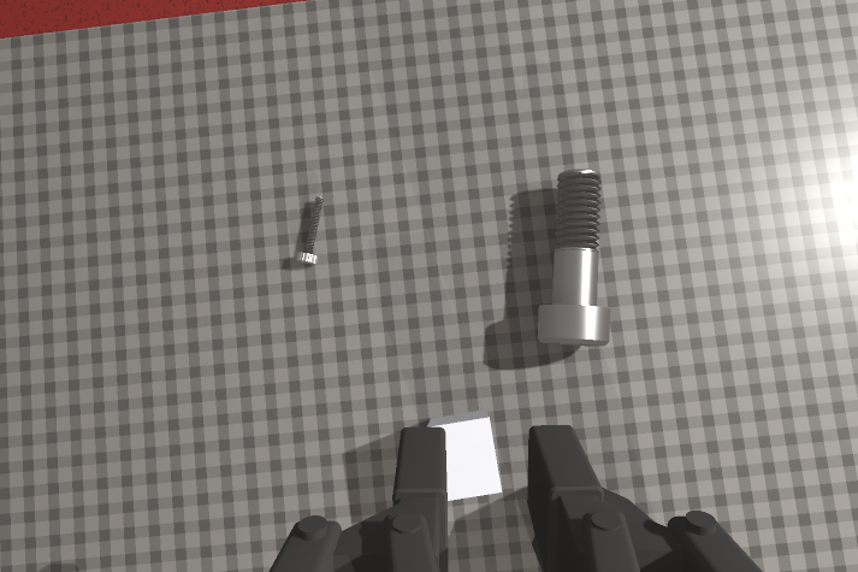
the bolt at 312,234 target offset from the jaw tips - left 2.8 inches, then up 1.2 inches, then forward 6.3 inches
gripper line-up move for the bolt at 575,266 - right 1.9 inches, then up 0.8 inches
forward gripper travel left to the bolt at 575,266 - 5.2 inches
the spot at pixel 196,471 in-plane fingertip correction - left 4.9 inches, then down 3.0 inches
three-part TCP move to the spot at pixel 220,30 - left 4.8 inches, then up 5.0 inches, then forward 8.0 inches
